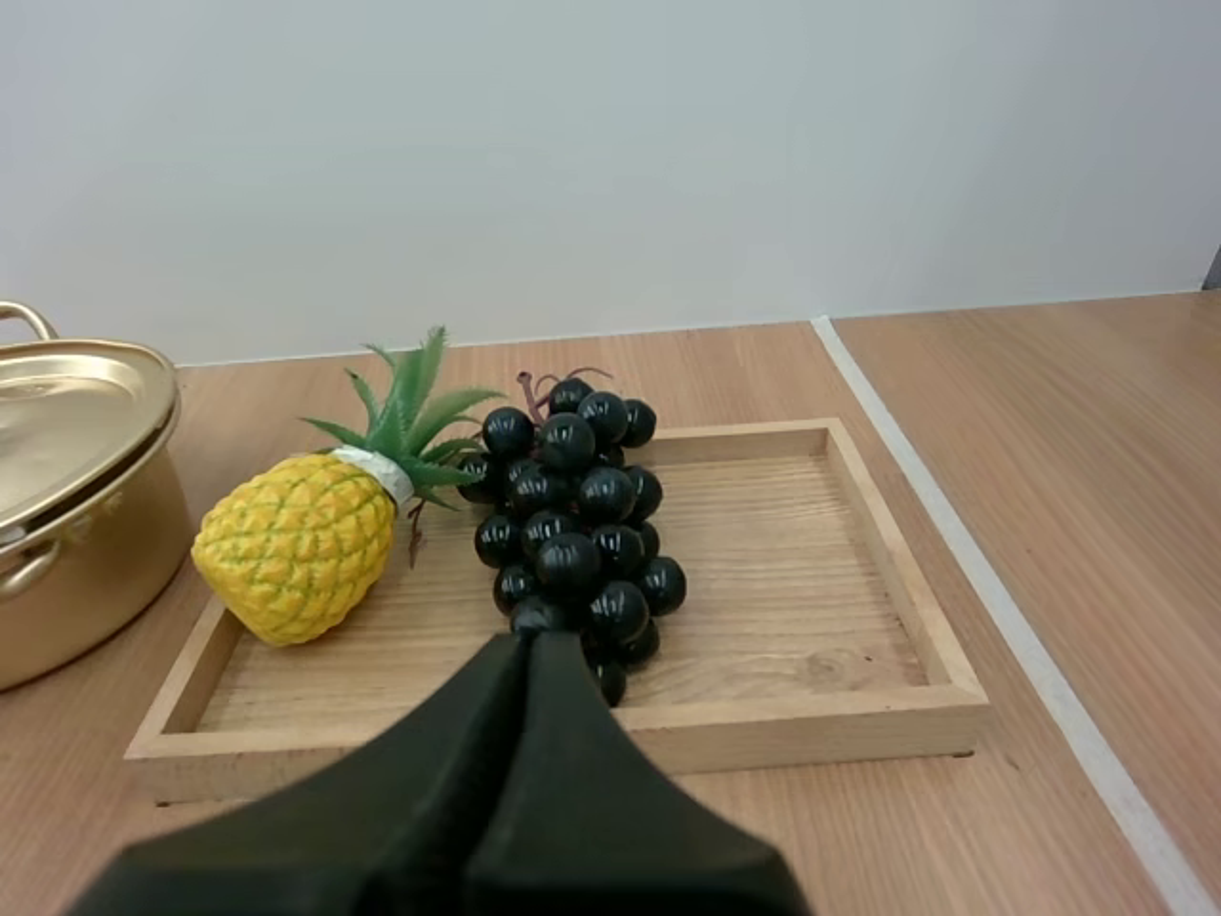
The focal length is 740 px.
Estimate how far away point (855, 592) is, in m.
0.279
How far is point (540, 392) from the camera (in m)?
0.430
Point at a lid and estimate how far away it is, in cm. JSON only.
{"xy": [82, 401], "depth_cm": 30.6}
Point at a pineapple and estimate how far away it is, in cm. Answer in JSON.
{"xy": [294, 544], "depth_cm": 24.4}
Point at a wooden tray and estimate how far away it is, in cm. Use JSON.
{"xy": [811, 649], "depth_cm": 25.9}
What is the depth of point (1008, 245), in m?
0.462
